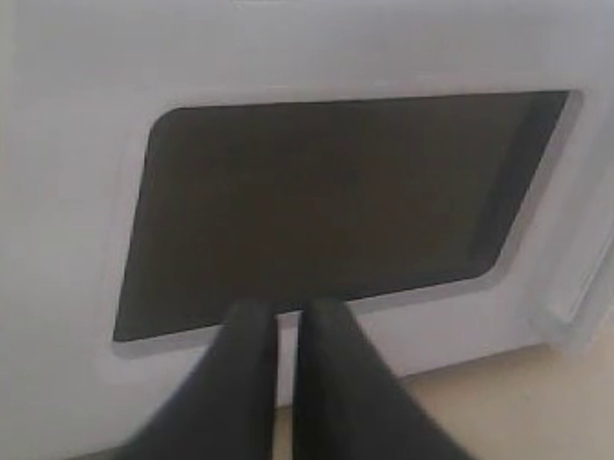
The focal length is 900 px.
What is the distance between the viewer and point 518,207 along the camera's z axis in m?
0.474

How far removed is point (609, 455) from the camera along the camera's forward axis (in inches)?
20.77

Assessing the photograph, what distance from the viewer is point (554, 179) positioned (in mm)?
474

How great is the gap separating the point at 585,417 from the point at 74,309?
1.087ft

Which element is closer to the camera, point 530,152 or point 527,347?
point 530,152

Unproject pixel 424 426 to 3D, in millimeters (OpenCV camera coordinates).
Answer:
(11, 18, 86)

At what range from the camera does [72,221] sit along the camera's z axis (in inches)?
12.95

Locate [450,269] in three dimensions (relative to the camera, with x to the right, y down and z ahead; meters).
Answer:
(0.076, 0.020, 0.478)

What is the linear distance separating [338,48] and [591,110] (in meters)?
0.171

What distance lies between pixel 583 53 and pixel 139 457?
1.242 feet

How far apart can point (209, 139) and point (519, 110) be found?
163mm

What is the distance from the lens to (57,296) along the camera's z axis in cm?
34.8

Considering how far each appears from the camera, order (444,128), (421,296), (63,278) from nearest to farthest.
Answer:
(63,278), (444,128), (421,296)

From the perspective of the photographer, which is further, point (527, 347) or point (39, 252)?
point (527, 347)

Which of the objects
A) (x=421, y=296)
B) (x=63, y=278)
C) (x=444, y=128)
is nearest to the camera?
(x=63, y=278)

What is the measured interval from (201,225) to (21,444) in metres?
0.121

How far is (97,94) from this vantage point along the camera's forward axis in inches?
11.77

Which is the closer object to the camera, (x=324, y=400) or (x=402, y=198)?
(x=324, y=400)

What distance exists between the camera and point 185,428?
84 millimetres

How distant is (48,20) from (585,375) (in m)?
0.429

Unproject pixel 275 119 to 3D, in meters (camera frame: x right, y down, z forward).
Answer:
(-0.012, -0.043, 0.345)

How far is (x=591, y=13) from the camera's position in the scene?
40.0 cm

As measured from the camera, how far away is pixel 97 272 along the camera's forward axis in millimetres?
350
